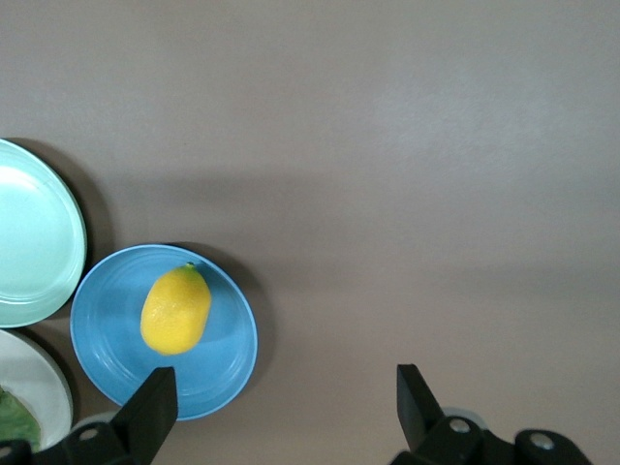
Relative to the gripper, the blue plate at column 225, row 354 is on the left.
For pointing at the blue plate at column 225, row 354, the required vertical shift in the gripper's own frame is down.
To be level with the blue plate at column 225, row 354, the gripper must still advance 9.1in.
